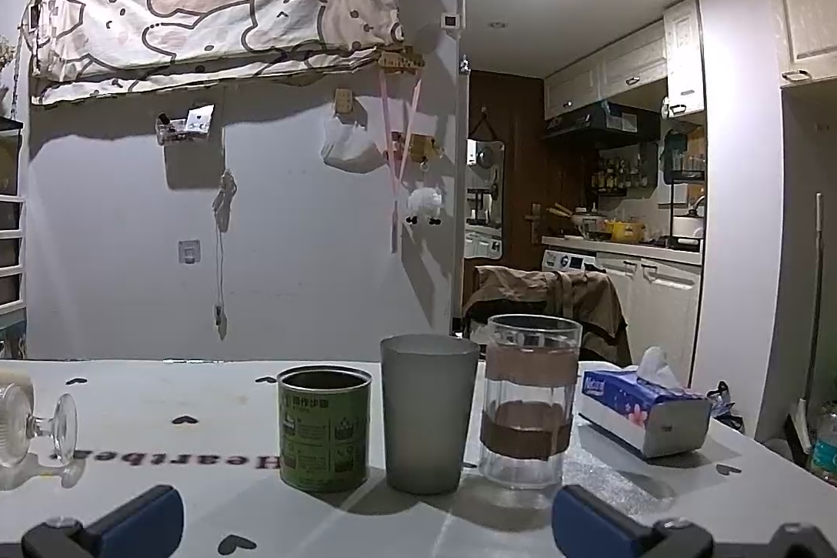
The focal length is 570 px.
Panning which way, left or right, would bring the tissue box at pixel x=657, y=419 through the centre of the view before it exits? right
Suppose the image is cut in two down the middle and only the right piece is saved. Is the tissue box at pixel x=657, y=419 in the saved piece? yes
